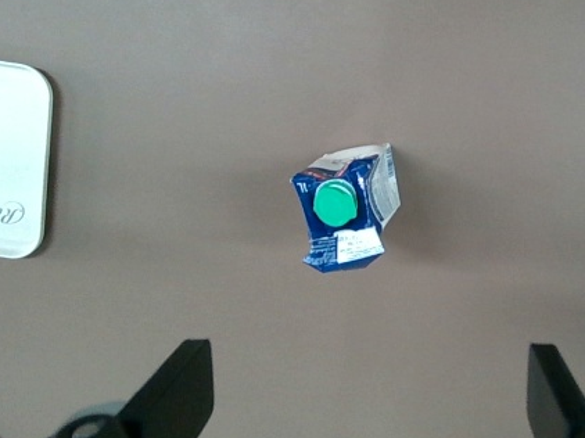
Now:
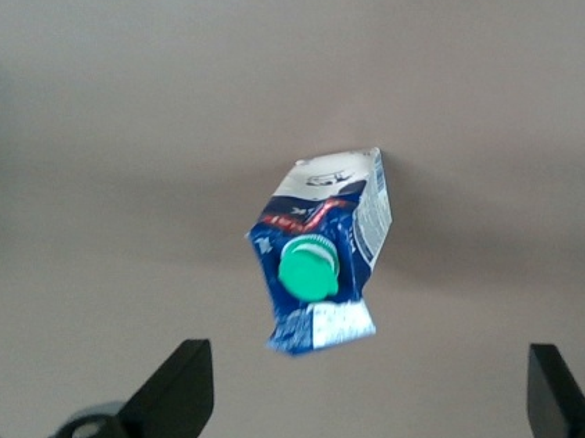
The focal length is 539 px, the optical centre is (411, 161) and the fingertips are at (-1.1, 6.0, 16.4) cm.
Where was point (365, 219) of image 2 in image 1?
[377, 192]
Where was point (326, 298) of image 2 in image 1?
[348, 225]
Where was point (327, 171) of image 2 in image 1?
[348, 155]
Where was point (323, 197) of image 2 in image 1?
[346, 164]
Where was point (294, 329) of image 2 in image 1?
[323, 250]
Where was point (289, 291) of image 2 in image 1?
[320, 219]
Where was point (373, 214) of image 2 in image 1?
[384, 191]
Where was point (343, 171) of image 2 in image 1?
[361, 154]
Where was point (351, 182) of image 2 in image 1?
[368, 156]
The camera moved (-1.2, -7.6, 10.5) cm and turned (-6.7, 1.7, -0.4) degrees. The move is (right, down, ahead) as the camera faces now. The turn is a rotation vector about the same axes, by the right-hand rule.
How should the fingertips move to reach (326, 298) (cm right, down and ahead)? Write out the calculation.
In image 1: (348, 225)
Lens distortion: small
With the camera's turn undone = (348, 225) rotated by (6.7, -1.7, 0.4) degrees = (332, 161)
Parallax in y = 161 - 298 = -137 px
Pixels from centre = 161 - 161 = 0 px
Depth = (focal length · move down - pixels from centre · move ahead) / parallax = (539 · (-7.6) - 0 · 10.5) / (-137) = (-4096.4 - 0) / (-137) = -4096.4 / (-137) = 29.9 cm
Right of the camera = (x - centre x) · depth / focal length = (326 - 411) · 29.9 / 539 = -4.7 cm
Down from the camera = (y - centre y) · depth / focal length = (298 - 161) · 29.9 / 539 = 7.6 cm
Offset = (right, down, depth) - fingertips = (-4.7, 7.6, 29.9) - (-1.1, 6.0, 16.4) = (-3.6, 1.6, 13.5) cm
Between the fingers? no
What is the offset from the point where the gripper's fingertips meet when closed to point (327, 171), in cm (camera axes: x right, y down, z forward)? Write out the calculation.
In image 1: (348, 155)
Lens distortion: small
With the camera's turn undone = (348, 155) rotated by (6.7, -1.7, 0.4) degrees = (331, 91)
Parallax in y = 91 - 171 = -80 px
Pixels from centre = 91 - 161 = -70 px
Depth = (focal length · move down - pixels from centre · move ahead) / parallax = (539 · (-7.6) - (-70) · 10.5) / (-80) = (-4096.4 - (-735)) / (-80) = -3361.4 / (-80) = 42.0 cm
Right of the camera = (x - centre x) · depth / focal length = (327 - 411) · 42.0 / 539 = -6.5 cm
Down from the camera = (y - centre y) · depth / focal length = (171 - 161) · 42.0 / 539 = 0.8 cm
Offset = (right, down, depth) - fingertips = (-6.5, 0.8, 42.0) - (-1.1, 6.0, 16.4) = (-5.4, -5.2, 25.6) cm
Between the fingers? no
